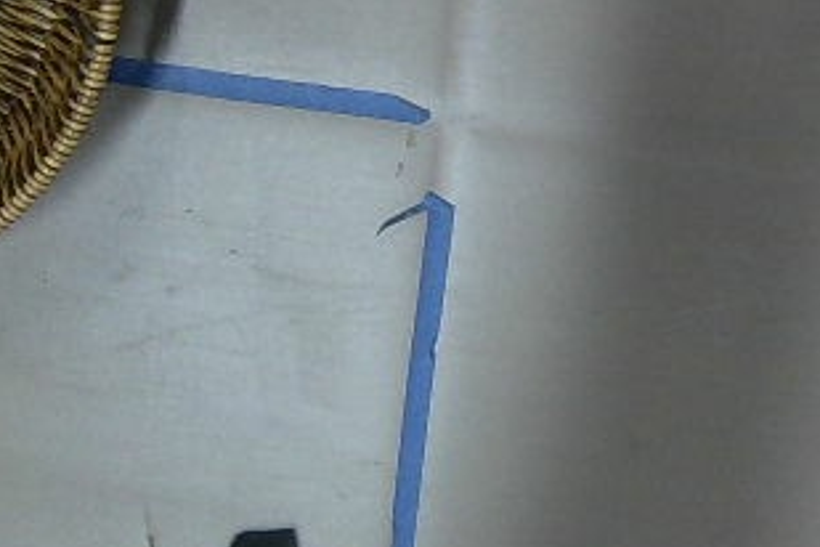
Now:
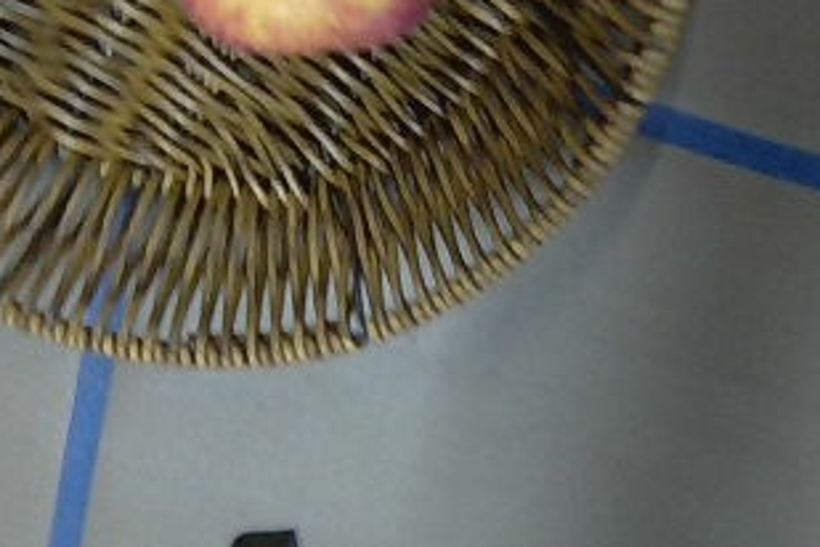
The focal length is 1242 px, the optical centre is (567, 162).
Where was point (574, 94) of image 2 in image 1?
[79, 51]
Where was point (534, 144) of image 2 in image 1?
[63, 93]
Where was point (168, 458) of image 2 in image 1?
out of view
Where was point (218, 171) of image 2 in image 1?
out of view
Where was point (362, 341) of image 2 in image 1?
out of view
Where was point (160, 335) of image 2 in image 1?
out of view
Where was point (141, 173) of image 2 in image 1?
out of view
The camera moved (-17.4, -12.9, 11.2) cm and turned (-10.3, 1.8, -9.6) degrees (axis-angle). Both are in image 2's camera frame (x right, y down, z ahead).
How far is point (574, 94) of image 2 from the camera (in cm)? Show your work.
Match in image 1: (79, 51)
Lens distortion: small
With the camera's turn undone = (79, 51) rotated by (10.3, -1.8, 9.6) degrees = (59, -271)
Shift in x = 59 - 574 = -515 px
Pixels from centre = 59 - 567 = -508 px
Depth = (focal length × move right - pixels from centre × move ahead) / shift = (1242 × (-17.4) - (-508) × 11.2) / (-515) = (-21610.8 - (-5689.6)) / (-515) = -15921.2 / (-515) = 30.9 cm
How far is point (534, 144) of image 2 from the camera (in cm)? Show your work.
Match in image 1: (63, 93)
Lens distortion: small
With the camera's turn undone = (63, 93) rotated by (10.3, -1.8, 9.6) degrees = (38, -229)
Shift in x = 38 - 534 = -496 px
Pixels from centre = 38 - 567 = -529 px
Depth = (focal length × move right - pixels from centre × move ahead) / shift = (1242 × (-17.4) - (-529) × 11.2) / (-496) = (-21610.8 - (-5924.8)) / (-496) = -15686 / (-496) = 31.6 cm
